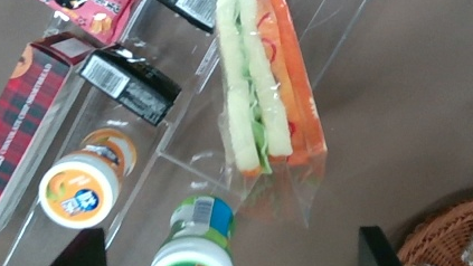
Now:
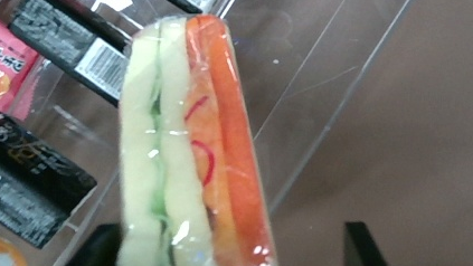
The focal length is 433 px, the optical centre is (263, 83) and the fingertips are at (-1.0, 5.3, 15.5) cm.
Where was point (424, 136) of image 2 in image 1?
[416, 56]
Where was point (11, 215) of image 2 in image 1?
[137, 103]
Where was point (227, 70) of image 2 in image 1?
out of view
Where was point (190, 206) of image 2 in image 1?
[264, 72]
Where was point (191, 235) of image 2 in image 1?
[266, 86]
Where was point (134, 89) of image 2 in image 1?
[223, 11]
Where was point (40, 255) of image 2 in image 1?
[154, 133]
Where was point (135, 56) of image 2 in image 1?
out of view
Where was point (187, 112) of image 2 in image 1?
[258, 22]
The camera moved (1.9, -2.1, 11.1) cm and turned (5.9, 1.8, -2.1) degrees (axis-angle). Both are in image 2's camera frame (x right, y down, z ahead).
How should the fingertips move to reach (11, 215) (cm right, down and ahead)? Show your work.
Same point in image 1: (137, 103)
Lens distortion: small
Without the rotation = (137, 103) rotated by (-5.9, -1.8, 2.1) degrees = (119, 143)
Disparity in x = 119 − 11 = 108 px
Pixels from centre = 119 − 263 = -144 px
Depth = (focal length × move right − pixels from centre × move ahead) ÷ disparity = (433 × 1.9 − (-144) × 11.1) ÷ 108 = (822.7 − (-1598.4)) ÷ 108 = 2421.1 ÷ 108 = 22.4 cm
Right of the camera ≈ -13.2 cm
Down from the camera ≈ 6.9 cm
From the fingertips = (right, down, depth) − fingertips = (-13.2, 6.9, 22.4) − (-1.0, 5.3, 15.5) = (-12.2, 1.6, 6.9) cm
Would the fingertips close on that exact spot? no
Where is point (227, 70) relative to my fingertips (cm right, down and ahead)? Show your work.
Same point in image 1: out of view, so can't triangulate
Depth by eye ≈ 17.5 cm
Right of the camera = (x − centre x) × depth ÷ focal length = (227 − 263) × 17.5 ÷ 433 = -1.5 cm
Down from the camera = (y − centre y) × depth ÷ focal length = (70 − 83) × 17.5 ÷ 433 = -0.5 cm
From the fingertips = (right, down, depth) − fingertips = (-1.5, -0.5, 17.5) − (-1.0, 5.3, 15.5) = (-0.5, -5.8, 2.0) cm
Would the fingertips close on that exact spot? no
